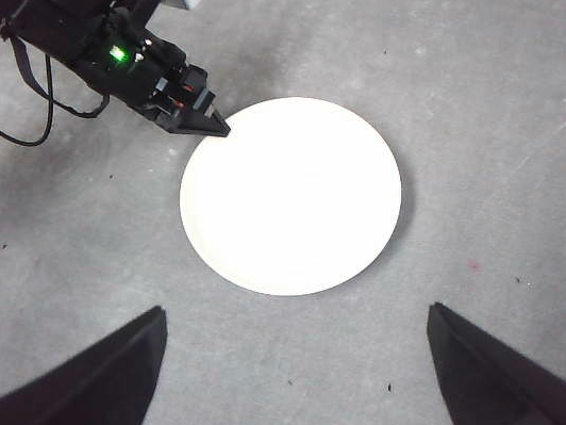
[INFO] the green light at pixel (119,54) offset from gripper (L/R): left by 14.0 centimeters
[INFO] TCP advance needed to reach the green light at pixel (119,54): 29.2 centimeters
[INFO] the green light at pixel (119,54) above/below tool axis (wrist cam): up by 4.5 centimeters
